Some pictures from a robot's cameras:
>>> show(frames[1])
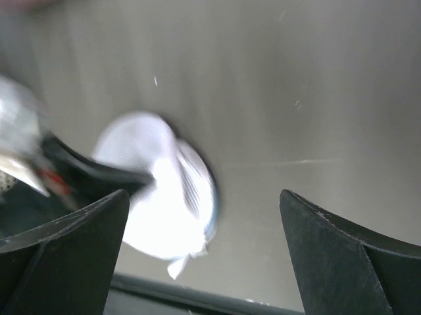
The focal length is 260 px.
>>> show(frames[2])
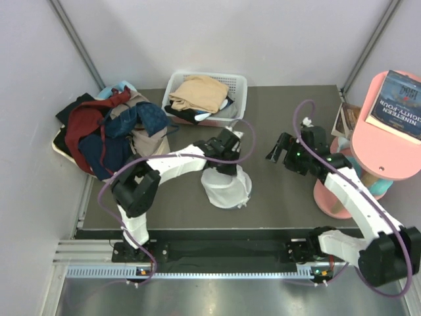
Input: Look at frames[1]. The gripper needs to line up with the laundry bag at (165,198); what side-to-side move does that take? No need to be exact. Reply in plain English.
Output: To be in line with the laundry bag at (165,198), the fingertips should slide 49mm left.
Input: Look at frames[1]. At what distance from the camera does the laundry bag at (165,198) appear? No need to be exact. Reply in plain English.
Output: The laundry bag at (165,198) appears at a camera distance of 305mm.
